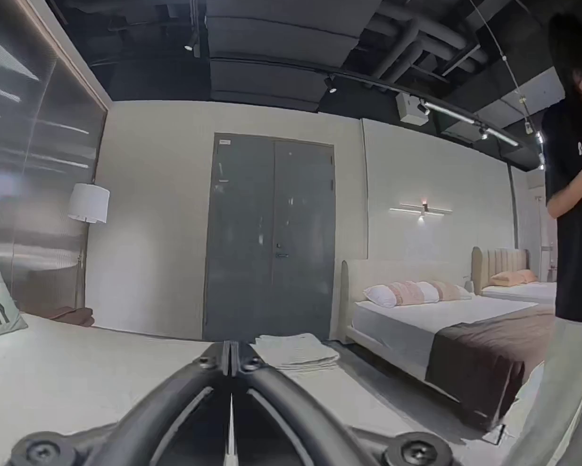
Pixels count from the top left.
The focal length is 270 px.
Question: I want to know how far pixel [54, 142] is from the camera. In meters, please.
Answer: 1.598

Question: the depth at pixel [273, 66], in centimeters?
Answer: 235.4

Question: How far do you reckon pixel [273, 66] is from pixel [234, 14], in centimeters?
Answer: 77.4

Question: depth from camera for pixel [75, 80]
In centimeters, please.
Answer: 170.9

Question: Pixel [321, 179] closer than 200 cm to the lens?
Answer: No

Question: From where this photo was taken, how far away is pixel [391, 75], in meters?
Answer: 3.198

